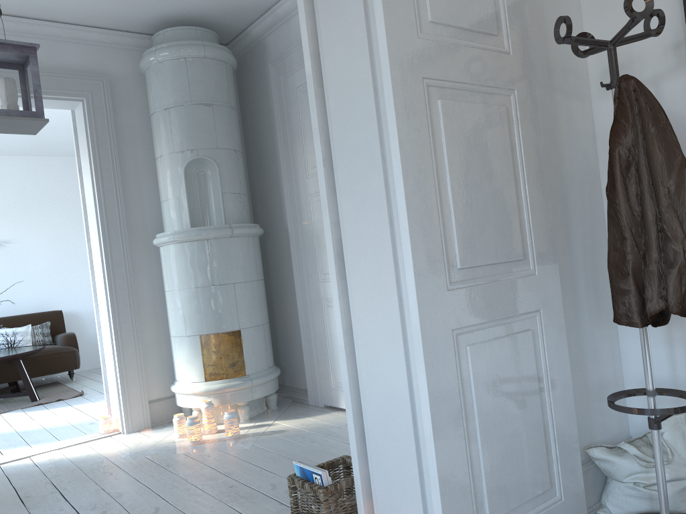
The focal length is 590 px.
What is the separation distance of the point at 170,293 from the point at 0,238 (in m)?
4.41

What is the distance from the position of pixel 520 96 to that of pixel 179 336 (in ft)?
9.45

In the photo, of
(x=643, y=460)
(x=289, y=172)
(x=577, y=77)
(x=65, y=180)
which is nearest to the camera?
(x=643, y=460)

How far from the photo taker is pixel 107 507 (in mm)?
2741

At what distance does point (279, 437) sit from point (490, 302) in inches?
85.5

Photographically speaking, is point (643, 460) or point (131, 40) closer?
point (643, 460)

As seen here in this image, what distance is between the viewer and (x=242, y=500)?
263 cm

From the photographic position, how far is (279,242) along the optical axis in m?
4.56

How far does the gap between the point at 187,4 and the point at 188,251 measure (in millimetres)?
1633

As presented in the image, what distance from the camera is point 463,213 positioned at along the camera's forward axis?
1738 millimetres

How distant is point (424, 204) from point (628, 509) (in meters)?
1.33

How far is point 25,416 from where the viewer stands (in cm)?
514

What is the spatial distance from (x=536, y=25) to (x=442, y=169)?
0.86 m

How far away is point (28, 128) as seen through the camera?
2.48m

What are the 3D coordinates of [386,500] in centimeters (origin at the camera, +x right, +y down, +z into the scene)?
(13, 71, 182)

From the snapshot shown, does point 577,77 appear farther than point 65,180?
No

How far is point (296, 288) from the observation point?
169 inches

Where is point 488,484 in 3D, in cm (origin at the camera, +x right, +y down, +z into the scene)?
(42, 63, 173)

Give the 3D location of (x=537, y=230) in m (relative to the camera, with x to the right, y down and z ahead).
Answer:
(0.64, -0.12, 1.95)

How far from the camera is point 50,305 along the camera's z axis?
7529 mm

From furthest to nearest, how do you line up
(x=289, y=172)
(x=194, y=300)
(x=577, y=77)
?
(x=289, y=172), (x=194, y=300), (x=577, y=77)

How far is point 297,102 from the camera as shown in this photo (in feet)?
13.4
